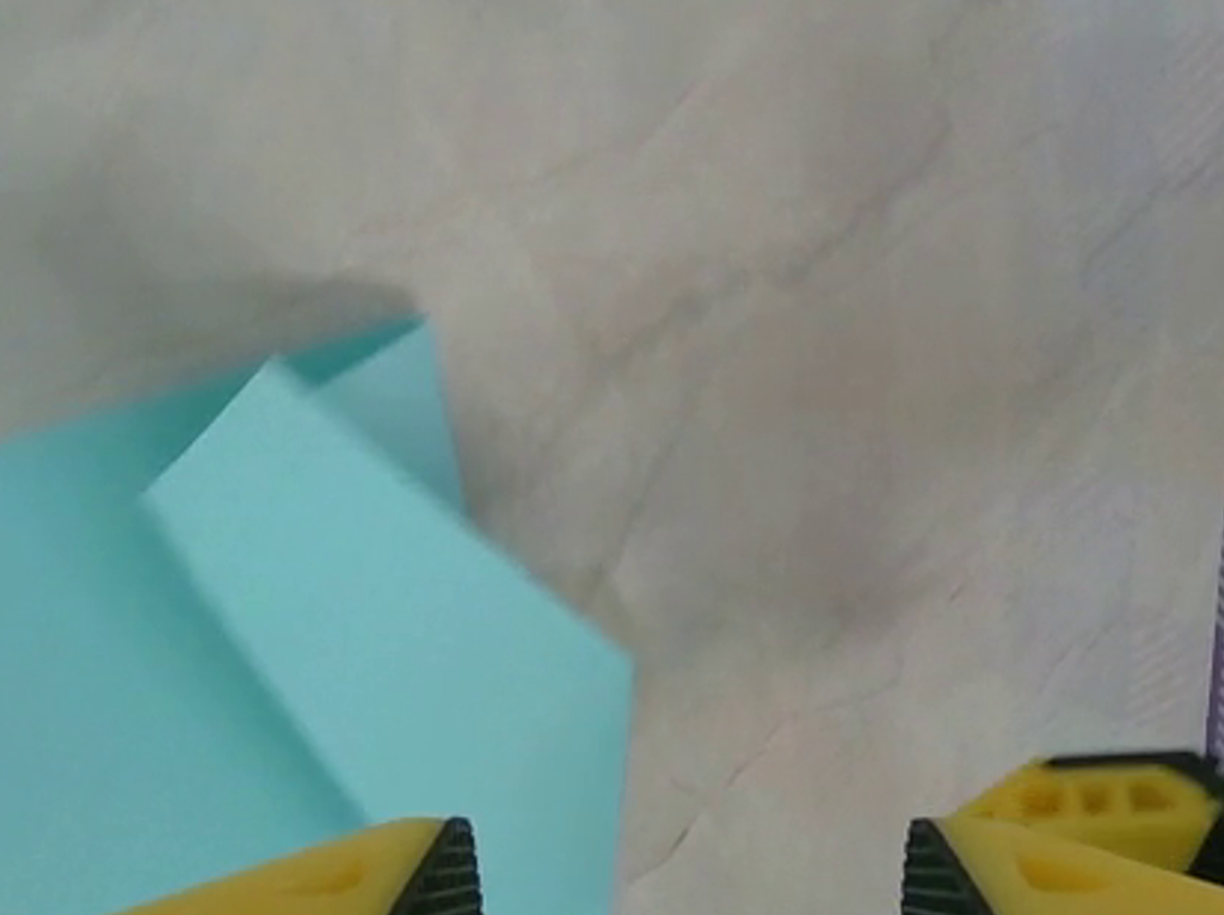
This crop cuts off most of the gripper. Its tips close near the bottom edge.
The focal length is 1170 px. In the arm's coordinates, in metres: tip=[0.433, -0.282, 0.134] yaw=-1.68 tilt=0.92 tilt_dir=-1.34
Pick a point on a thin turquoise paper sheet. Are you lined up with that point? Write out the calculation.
Thin turquoise paper sheet: at (179, 638)
Spot straight below the gripper: (66, 601)
Offset right in the image ≈ 0.015 m
Offset up in the image ≈ -0.010 m
Image right, in the arm's axes = (cos(yaw), sin(yaw)) = (cos(-1.68), sin(-1.68)) = (-0.109, -0.994)
Image up, in the arm's axes = (-sin(yaw), cos(yaw)) = (0.994, -0.109)
Move = offset right * image right + offset up * image up = 0.015 * (-0.109, -0.994) + (-0.010) * (0.994, -0.109) = (-0.012, -0.014) m
Target = tip + move = (0.433, -0.282) + (-0.012, -0.014) = (0.421, -0.296) m
Distance to move = sqrt((-0.012)^2 + (-0.014)^2) = 0.018 m
Lined up (within 0.02 m)? 0.018 < 0.02, so yes
